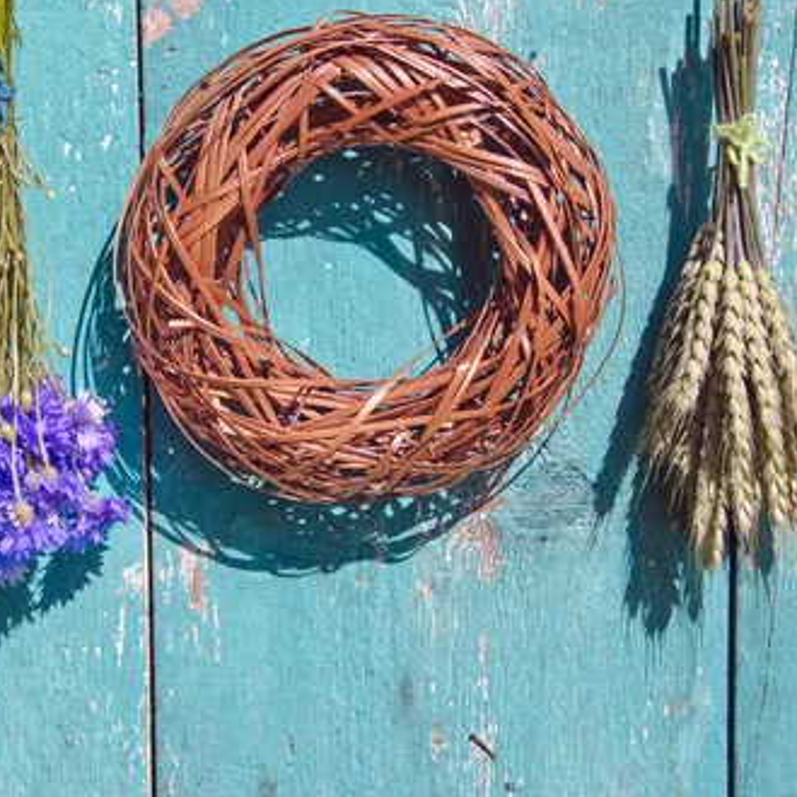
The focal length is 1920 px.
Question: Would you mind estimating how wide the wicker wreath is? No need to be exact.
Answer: 9 in.

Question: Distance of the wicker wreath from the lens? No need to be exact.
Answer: 36 in.

